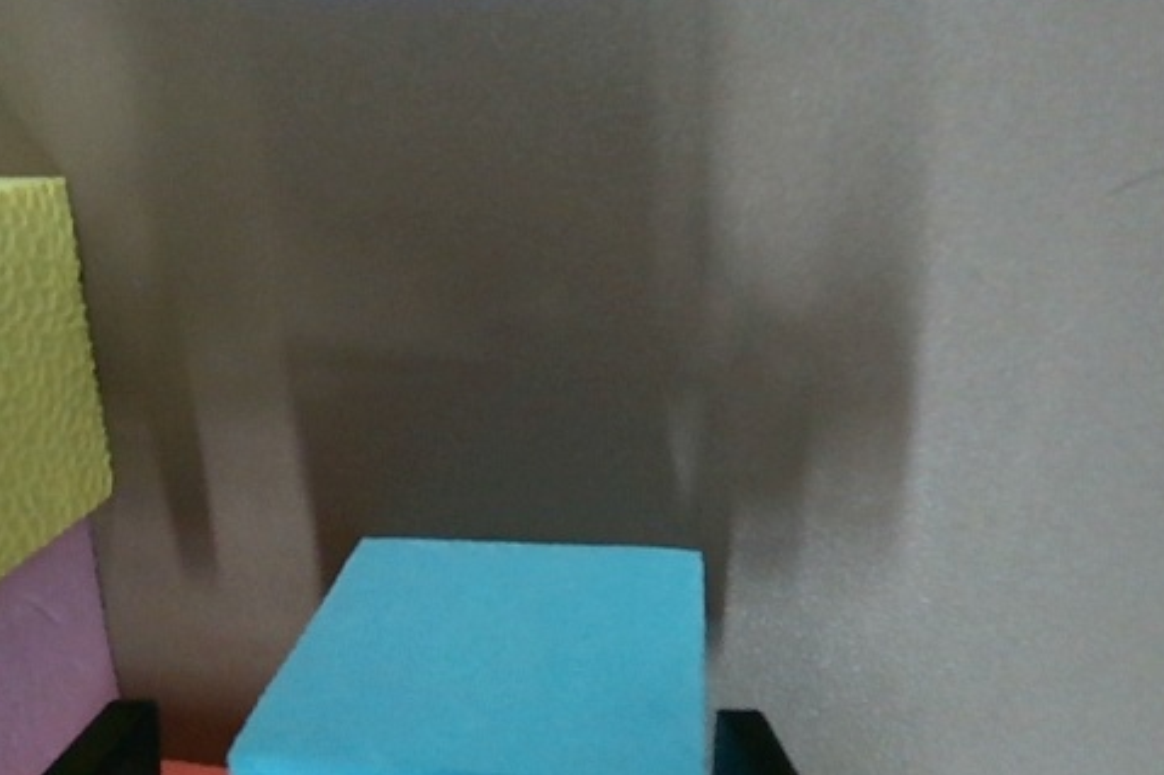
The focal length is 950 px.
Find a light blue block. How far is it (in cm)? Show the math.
Pixel: (467, 761)
Edges: (232, 756), (705, 756)
Size in pixels = 705 - 232 = 473 px
Actual size ≈ 5.8 cm
Depth = focal length × actual size / size in pixels = 950 × 5.8 / 473 = 11.6 cm
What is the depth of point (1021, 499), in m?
0.149
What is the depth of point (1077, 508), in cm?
14.8
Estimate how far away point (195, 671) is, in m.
0.190
